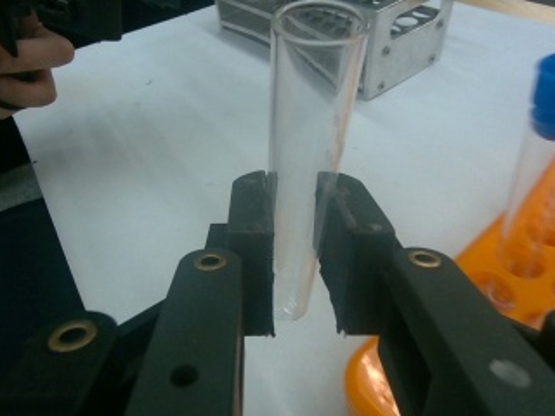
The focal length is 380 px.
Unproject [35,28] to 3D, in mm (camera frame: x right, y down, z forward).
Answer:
(-158, -117, 239)

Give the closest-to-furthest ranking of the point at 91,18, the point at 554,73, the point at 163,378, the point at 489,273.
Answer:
the point at 163,378 → the point at 554,73 → the point at 489,273 → the point at 91,18

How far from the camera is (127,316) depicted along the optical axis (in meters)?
0.21

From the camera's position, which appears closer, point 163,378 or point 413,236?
point 163,378

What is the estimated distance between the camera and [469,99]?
1.039 ft

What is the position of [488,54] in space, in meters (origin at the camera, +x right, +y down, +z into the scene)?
(0.201, -0.147, 0.364)

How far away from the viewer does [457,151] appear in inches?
10.79

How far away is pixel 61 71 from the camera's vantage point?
420 millimetres

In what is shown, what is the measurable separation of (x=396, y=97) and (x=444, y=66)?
0.233ft

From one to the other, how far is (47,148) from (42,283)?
0.13m

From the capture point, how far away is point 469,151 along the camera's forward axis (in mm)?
273

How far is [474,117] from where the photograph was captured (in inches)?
11.83

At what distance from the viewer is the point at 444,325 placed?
0.06 meters

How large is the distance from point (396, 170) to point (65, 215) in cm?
23.7

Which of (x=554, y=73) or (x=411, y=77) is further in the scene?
(x=411, y=77)

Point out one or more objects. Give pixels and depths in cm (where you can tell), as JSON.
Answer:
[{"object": "uncapped glass test tube", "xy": [313, 130]}, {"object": "orange rack", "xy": [507, 286], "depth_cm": 14.6}]

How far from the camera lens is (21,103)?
0.26 meters

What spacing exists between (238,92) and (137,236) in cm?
17.8
